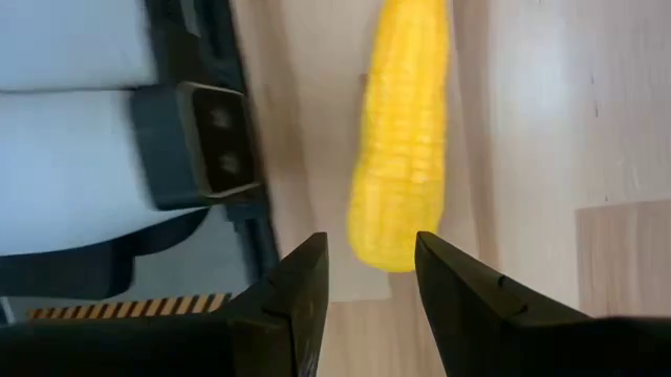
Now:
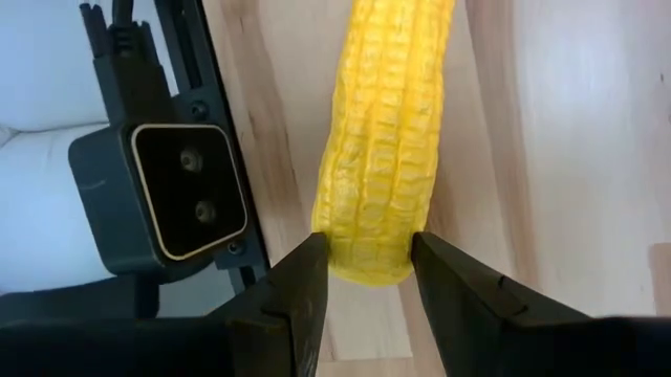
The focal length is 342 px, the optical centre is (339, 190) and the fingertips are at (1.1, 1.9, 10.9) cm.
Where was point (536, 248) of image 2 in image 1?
[495, 217]
